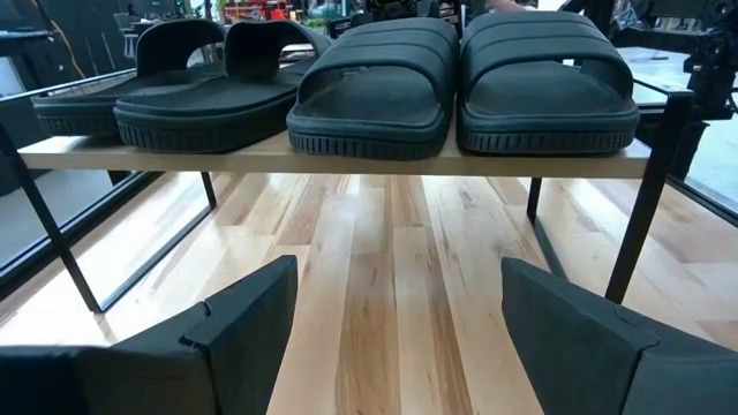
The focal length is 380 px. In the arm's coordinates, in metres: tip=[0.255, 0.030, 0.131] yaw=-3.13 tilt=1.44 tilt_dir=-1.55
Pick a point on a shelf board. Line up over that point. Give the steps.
Shelf board: at (345, 160)
Where the gripper would land: below the picture
Offset right in the picture ≈ -0.026 m
Offset up in the picture ≈ 0.115 m
Picture right, in the arm's axes = (cos(yaw), sin(yaw)) = (cos(-3.13), sin(-3.13)) = (-1.000, -0.012)
Picture up, in the arm's axes = (-sin(yaw), cos(yaw)) = (0.012, -1.000)
Move = offset right × picture right + offset up × picture up = -0.026 × (-1.000, -0.012) + 0.115 × (0.012, -1.000) = (0.027, -0.115) m
New position = tip + move = (0.255, 0.030) + (0.027, -0.115) = (0.282, -0.085) m
Length of the move = √(0.027² + (-0.115)²) = 0.118 m
Lined up to begin with (within 0.02 m)? 0.118 ≥ 0.02, so no
